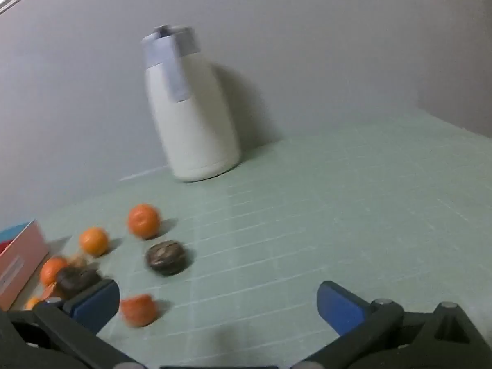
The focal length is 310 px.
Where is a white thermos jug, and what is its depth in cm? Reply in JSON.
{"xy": [187, 101], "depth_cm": 45.4}
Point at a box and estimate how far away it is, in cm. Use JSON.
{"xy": [0, 262], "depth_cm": 31.5}
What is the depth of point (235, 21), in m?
0.519
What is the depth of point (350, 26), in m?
0.506
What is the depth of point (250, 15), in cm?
51.3
